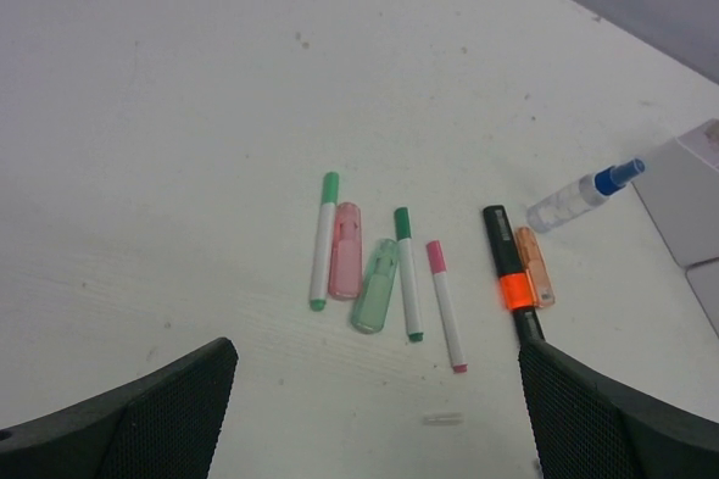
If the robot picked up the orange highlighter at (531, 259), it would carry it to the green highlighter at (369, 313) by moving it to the left in the frame.
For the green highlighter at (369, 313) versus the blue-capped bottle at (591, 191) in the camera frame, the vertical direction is down.
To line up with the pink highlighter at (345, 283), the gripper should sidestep left.
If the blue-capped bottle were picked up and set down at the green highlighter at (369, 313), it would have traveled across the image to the left.
